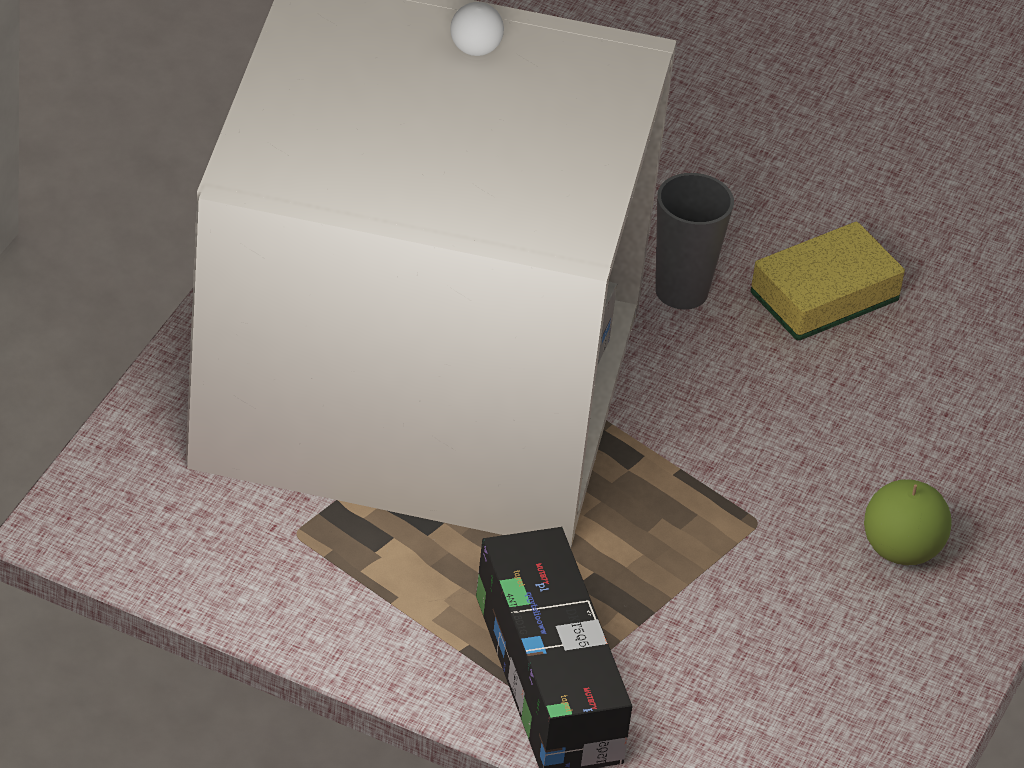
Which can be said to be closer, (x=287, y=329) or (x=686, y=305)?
(x=287, y=329)

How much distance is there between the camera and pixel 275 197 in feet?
10.878

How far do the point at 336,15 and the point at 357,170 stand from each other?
0.616 feet

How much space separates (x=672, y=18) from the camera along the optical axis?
397.8cm

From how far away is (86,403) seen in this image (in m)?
4.837

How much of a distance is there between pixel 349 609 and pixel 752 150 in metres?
0.678

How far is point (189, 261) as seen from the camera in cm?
501.8

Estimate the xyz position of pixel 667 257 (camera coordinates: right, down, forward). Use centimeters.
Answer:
(13.2, -10.7, 365.9)

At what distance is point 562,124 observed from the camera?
3405 millimetres

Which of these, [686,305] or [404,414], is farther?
[686,305]

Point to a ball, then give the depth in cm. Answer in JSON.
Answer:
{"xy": [477, 28], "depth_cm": 342.5}

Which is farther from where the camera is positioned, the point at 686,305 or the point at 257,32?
the point at 257,32

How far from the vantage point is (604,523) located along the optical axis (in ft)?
11.506

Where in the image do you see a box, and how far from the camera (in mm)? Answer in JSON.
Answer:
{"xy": [553, 650], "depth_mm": 3310}

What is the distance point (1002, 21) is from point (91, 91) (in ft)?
5.060

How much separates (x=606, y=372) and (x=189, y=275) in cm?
146.6

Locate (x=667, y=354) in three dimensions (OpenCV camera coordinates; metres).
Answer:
(0.132, -0.025, 3.657)

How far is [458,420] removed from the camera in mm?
3411

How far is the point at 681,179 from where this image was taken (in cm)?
366.1
